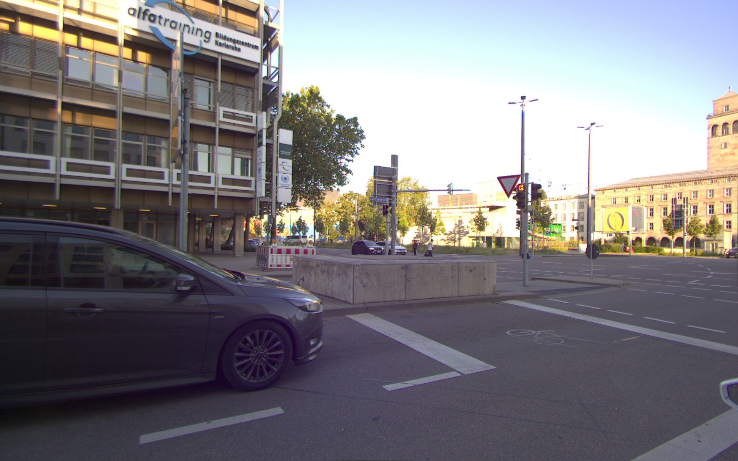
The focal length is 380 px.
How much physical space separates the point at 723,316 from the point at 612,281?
511 centimetres

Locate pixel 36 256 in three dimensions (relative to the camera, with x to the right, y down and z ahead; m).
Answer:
(-2.44, 0.16, 2.76)

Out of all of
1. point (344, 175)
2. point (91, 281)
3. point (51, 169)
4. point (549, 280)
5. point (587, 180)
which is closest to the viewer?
point (91, 281)

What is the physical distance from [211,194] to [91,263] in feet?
71.5

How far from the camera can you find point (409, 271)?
7.95m

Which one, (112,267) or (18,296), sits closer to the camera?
(18,296)

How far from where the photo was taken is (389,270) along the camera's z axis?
25.2 ft

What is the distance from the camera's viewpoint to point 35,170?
1880 cm

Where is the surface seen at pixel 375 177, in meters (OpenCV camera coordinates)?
(0.25, -3.88, 27.32)

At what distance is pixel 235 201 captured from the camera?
81.8ft

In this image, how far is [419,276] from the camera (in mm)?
8062

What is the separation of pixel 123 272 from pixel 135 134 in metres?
22.4

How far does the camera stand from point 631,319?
7.19m

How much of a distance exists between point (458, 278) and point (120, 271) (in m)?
6.58

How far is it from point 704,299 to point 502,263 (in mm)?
14302

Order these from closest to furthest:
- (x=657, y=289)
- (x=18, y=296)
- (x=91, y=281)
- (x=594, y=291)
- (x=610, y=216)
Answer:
(x=18, y=296) < (x=91, y=281) < (x=594, y=291) < (x=657, y=289) < (x=610, y=216)

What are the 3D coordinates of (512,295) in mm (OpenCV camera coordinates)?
(3353, 1434, 9042)

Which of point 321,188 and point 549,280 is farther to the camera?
point 321,188

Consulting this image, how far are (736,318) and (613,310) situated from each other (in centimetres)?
222

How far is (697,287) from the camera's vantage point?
12.1 meters

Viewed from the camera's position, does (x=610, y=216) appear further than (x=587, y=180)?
Yes

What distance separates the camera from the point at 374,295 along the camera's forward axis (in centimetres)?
752

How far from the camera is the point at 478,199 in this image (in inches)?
3129
